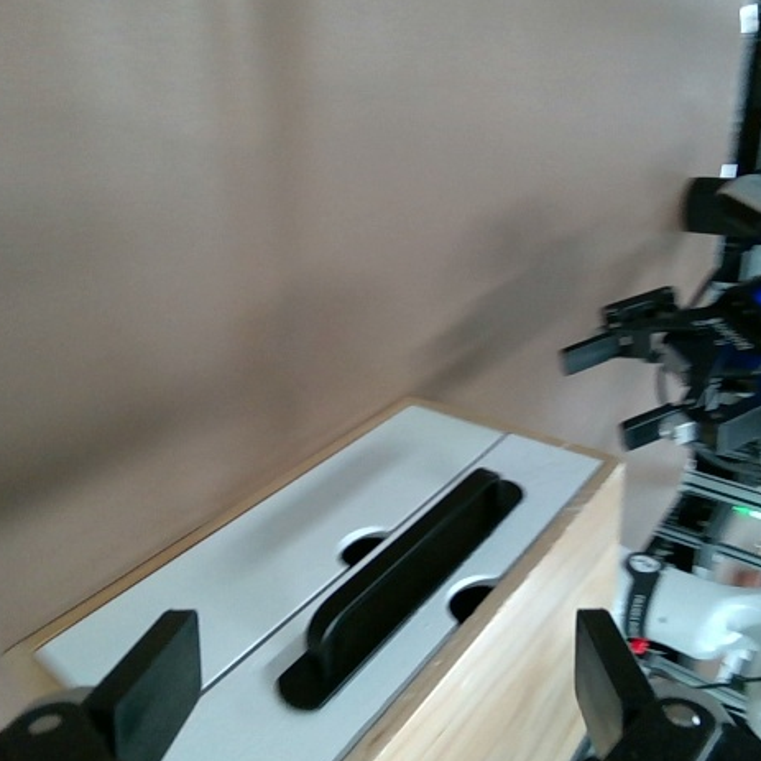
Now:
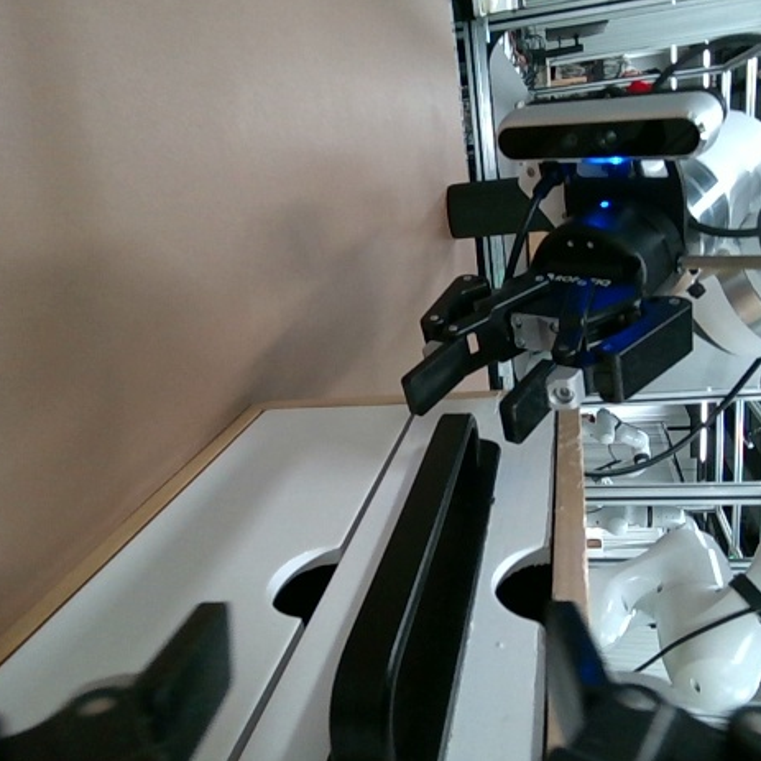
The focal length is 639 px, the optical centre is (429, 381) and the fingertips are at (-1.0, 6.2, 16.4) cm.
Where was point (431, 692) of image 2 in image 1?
[372, 637]
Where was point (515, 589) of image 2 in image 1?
[463, 597]
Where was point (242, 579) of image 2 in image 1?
[324, 536]
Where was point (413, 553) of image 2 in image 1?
[398, 552]
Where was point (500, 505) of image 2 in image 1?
[495, 539]
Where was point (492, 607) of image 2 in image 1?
[440, 603]
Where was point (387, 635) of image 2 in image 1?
[346, 601]
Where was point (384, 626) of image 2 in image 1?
[348, 596]
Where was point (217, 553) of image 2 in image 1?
[318, 515]
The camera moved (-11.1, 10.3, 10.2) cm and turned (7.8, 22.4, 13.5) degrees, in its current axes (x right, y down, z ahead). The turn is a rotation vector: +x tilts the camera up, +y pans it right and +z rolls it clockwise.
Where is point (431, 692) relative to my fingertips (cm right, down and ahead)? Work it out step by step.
Match in image 1: (372, 637)
Lens distortion: small
Corrected for the turn = (372, 637) rotated by (-7.8, -22.4, -13.5) degrees = (173, 819)
Disparity in x = 173 - 431 = -258 px
Pixels from centre = 173 - 429 = -256 px
Depth = (focal length * move right - pixels from centre * move ahead) / disparity = (639 * (-11.1) - (-256) * 10.2) / (-258) = (-7092.9 - (-2611.2)) / (-258) = -4481.7 / (-258) = 17.4 cm
Right of the camera = (x - centre x) * depth / focal length = (431 - 429) * 17.4 / 639 = 0.1 cm
Down from the camera = (y - centre y) * depth / focal length = (692 - 381) * 17.4 / 639 = 8.5 cm
From the fingertips = (right, down, depth) - fingertips = (0.1, 8.5, 17.4) - (-1.0, 6.2, 16.4) = (1.1, 2.3, 1.0) cm
Between the fingers? no
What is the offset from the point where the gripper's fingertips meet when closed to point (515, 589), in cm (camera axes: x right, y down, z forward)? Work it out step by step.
Match in image 1: (463, 597)
Lens distortion: small
Corrected for the turn = (463, 597) rotated by (-7.8, -22.4, -13.5) degrees = (269, 727)
Disparity in x = 269 - 515 = -246 px
Pixels from centre = 269 - 429 = -160 px
Depth = (focal length * move right - pixels from centre * move ahead) / disparity = (639 * (-11.1) - (-160) * 10.2) / (-246) = (-7092.9 - (-1632)) / (-246) = -5460.9 / (-246) = 22.2 cm
Right of the camera = (x - centre x) * depth / focal length = (515 - 429) * 22.2 / 639 = 3.0 cm
Down from the camera = (y - centre y) * depth / focal length = (589 - 381) * 22.2 / 639 = 7.2 cm
From the fingertips = (right, down, depth) - fingertips = (3.0, 7.2, 22.2) - (-1.0, 6.2, 16.4) = (4.0, 1.0, 5.8) cm
Between the fingers? no
